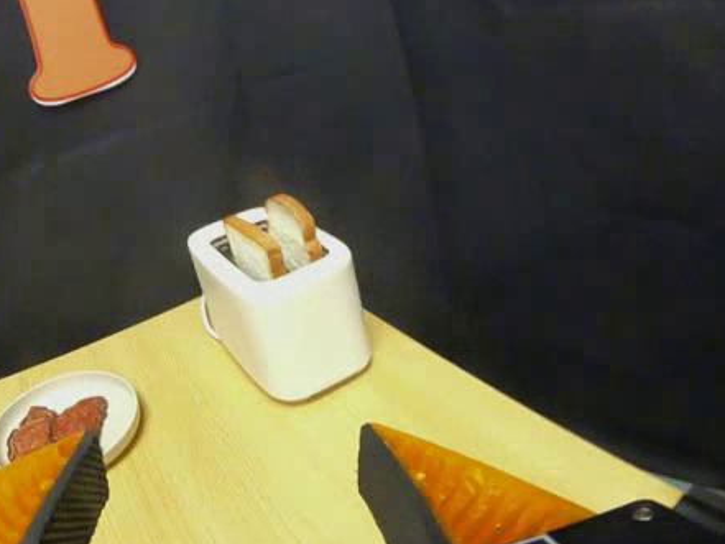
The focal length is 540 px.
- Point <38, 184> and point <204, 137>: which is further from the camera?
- point <204, 137>
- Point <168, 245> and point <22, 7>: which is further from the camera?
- point <168, 245>
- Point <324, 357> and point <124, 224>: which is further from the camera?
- point <124, 224>
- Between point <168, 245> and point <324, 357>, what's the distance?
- 401 millimetres
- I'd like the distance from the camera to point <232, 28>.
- 705 millimetres
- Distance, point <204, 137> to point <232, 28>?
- 201 millimetres
